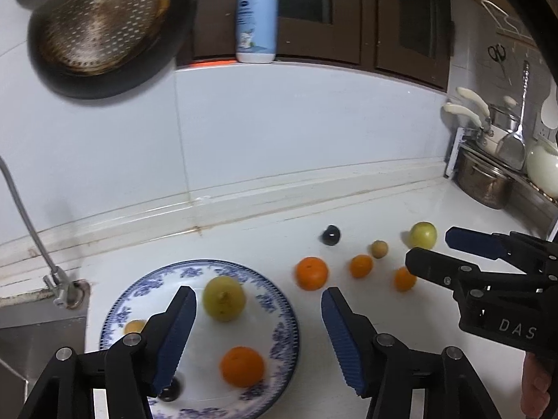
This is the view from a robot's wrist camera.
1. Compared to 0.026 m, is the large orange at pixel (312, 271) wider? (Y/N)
Y
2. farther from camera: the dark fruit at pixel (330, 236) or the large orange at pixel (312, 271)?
dark fruit
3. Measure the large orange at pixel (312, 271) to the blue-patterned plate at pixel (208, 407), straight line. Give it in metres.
0.186
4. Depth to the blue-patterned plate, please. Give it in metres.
0.178
